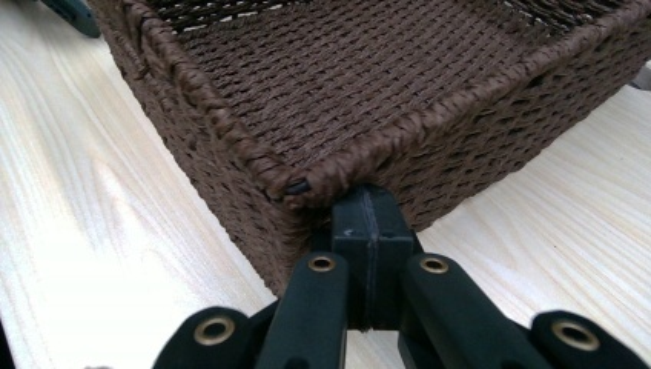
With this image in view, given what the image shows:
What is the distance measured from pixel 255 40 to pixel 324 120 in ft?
0.354

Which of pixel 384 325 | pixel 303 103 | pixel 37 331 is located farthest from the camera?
pixel 303 103

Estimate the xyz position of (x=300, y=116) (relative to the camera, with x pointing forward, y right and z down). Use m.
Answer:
(0.245, -0.018, -0.050)

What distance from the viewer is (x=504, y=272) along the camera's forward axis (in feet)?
0.661

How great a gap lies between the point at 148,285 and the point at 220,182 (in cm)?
8.7

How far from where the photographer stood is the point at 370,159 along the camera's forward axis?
0.291 feet

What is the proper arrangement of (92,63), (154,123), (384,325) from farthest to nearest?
(92,63), (154,123), (384,325)

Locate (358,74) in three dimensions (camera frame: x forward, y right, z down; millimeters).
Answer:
(272, 27, -89)

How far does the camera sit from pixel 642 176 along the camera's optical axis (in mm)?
256

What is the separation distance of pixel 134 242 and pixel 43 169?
86 mm

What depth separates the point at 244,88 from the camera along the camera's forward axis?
0.257 m

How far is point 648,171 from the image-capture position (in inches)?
10.23

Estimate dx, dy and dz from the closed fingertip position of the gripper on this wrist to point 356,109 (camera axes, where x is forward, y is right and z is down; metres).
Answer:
(0.137, 0.015, -0.062)

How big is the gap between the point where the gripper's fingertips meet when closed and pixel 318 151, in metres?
0.118

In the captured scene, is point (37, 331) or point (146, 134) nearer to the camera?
point (37, 331)

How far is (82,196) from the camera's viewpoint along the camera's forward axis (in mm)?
206

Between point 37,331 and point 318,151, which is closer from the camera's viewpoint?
point 37,331

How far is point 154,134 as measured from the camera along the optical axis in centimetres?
23.7

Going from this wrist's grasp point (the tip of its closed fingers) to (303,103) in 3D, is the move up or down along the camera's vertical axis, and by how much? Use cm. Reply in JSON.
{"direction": "up", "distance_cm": 6.7}

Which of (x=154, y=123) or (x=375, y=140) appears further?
(x=154, y=123)

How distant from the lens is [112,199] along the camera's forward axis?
20.7 cm

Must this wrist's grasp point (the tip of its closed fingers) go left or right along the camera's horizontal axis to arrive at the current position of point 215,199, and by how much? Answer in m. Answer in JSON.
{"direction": "left", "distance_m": 0.066}

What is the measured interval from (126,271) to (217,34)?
205mm

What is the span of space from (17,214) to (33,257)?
33 mm

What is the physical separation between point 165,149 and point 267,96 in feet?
0.274

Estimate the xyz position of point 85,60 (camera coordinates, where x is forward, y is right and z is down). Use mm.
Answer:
(276, -200, -103)

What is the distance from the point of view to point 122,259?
18.6cm
